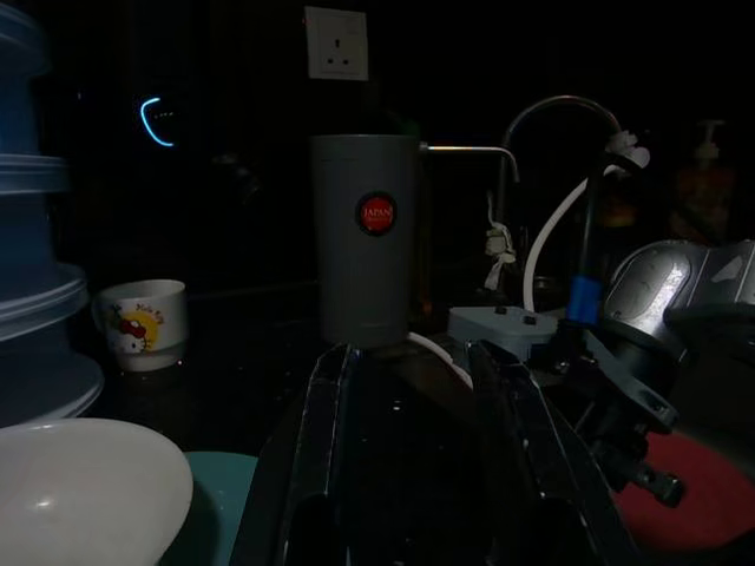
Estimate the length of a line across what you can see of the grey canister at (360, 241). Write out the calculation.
True size ~ 11.0 cm
Endpoints: (317, 241), (412, 241)
Size in pixels = 412 - 317 = 95 px
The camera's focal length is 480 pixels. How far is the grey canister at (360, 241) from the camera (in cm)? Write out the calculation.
Depth = focal length * true size / size in pixels = 480 * 11.0 / 95 = 55.6 cm
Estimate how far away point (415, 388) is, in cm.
47.8
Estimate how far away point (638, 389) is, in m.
0.24
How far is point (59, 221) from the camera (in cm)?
51.3
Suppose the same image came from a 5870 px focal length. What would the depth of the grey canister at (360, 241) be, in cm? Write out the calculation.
Depth = focal length * true size / size in pixels = 5870 * 11.0 / 95 = 679.7 cm
